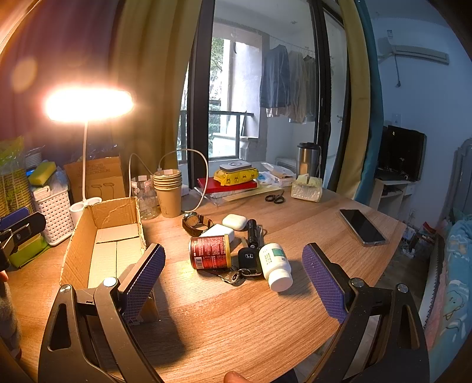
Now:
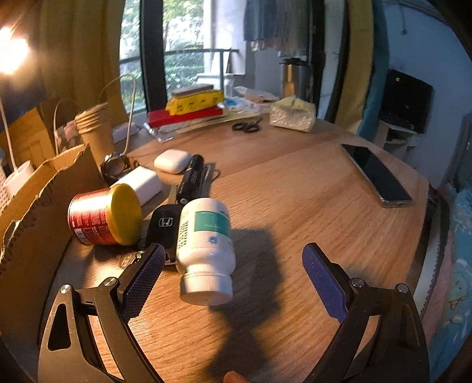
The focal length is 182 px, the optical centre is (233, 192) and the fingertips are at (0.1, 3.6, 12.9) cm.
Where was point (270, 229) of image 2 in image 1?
[300, 260]
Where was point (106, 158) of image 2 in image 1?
[186, 214]
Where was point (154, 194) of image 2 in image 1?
[231, 241]
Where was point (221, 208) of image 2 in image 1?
[281, 247]
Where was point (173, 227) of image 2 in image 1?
[254, 258]
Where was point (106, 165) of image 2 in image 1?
[186, 219]
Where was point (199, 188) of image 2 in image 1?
[258, 239]
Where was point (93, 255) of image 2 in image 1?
[196, 275]
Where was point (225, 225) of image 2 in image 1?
[285, 255]
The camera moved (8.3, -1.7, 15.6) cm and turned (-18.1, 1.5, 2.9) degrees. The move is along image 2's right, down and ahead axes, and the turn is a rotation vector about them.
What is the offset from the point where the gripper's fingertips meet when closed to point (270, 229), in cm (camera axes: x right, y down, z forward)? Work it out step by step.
In image 1: (300, 260)
Lens distortion: too large to triangulate
Depth ≈ 17.0 cm
Right of the camera ≈ 3.6 cm
Down from the camera ≈ 3.5 cm
From the fingertips = (right, down, depth) − fingertips = (3.6, 3.5, 17.0) − (0.1, 3.6, 12.9) = (3.5, -0.1, 4.1) cm
Is that point where the fingertips would close? no
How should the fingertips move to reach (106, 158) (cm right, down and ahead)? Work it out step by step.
In image 1: (186, 214)
Lens distortion: too large to triangulate
Depth ≈ 22.9 cm
Right of the camera ≈ -19.8 cm
Down from the camera ≈ -5.3 cm
From the fingertips = (right, down, depth) − fingertips = (-19.8, -5.3, 22.9) − (0.1, 3.6, 12.9) = (-19.9, -8.9, 10.0) cm
Is that point where the fingertips would close? no
